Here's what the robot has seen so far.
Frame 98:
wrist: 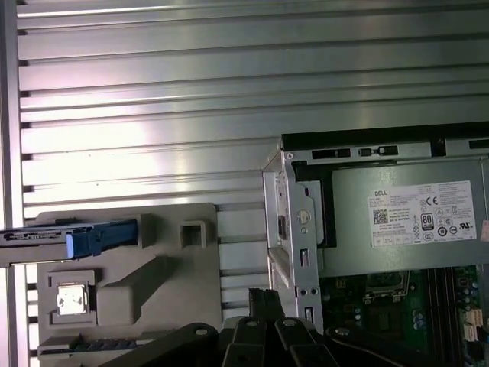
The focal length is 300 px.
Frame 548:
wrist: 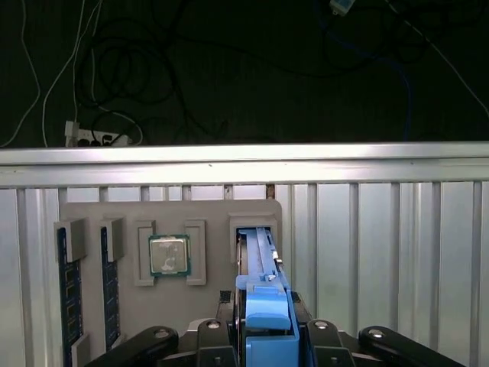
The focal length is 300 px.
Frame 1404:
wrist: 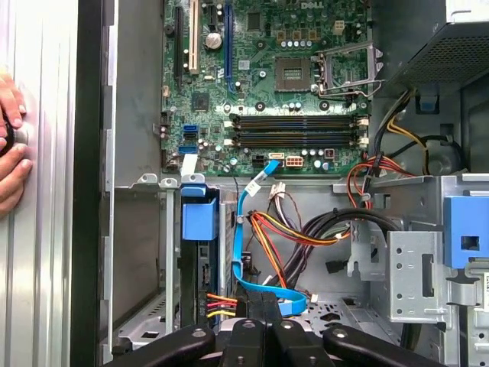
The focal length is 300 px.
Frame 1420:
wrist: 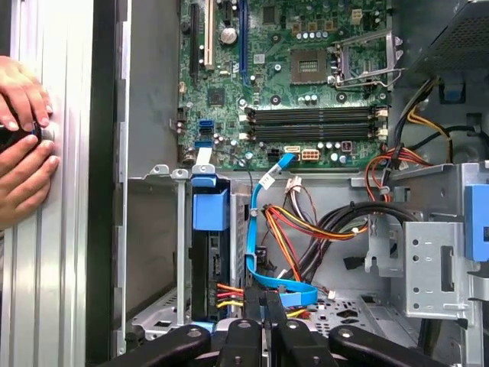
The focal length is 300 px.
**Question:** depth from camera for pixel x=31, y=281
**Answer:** About 42.1 cm.

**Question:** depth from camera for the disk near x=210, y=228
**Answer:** About 22.0 cm.

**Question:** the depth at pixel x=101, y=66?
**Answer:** About 22.0 cm.

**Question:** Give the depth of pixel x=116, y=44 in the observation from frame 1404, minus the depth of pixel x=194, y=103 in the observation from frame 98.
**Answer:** -16.2 cm.

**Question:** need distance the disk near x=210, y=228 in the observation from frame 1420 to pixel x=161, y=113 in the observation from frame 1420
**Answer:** About 17.6 cm.

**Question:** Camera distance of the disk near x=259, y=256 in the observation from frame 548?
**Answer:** About 18.7 cm.

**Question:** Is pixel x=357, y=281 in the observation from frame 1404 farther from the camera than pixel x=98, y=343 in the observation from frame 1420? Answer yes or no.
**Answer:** Yes.

